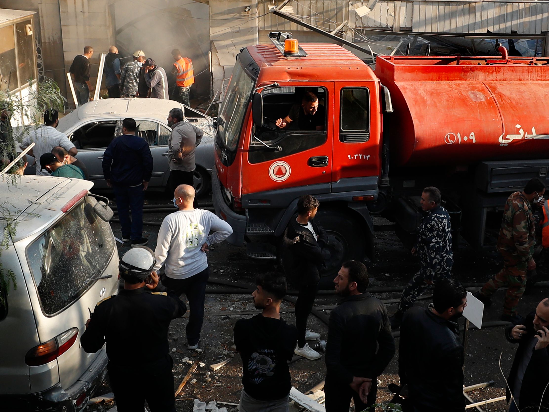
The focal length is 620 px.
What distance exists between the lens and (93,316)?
12.9 feet

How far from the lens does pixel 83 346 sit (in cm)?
397

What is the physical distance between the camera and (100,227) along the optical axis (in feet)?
16.4

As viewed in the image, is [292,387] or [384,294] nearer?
[292,387]

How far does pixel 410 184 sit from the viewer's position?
714cm

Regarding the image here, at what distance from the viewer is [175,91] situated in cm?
1353

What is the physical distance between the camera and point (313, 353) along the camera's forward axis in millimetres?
5760

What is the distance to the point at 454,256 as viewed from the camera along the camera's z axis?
802cm

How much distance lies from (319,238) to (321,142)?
49.8 inches

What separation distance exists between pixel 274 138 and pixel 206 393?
2649 millimetres

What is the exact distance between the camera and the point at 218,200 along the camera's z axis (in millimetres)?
7051

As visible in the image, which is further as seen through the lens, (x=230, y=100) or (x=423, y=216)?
(x=230, y=100)

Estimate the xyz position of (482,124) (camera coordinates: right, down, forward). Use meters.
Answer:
(2.17, -0.86, 6.61)

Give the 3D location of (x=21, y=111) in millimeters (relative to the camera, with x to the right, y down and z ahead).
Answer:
(-1742, -648, 4170)

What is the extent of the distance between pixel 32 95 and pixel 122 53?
439 inches

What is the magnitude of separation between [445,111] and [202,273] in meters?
3.08

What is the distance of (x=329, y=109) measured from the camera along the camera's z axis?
6491 millimetres

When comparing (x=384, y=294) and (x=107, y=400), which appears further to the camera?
(x=384, y=294)

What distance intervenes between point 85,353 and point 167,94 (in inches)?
351

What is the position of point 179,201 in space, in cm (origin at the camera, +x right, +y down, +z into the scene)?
(-84, -4, 548)

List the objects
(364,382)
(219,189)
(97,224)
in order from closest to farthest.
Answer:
(364,382) < (97,224) < (219,189)

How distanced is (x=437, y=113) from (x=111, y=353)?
13.9 ft

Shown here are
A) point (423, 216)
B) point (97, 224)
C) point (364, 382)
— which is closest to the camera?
point (364, 382)
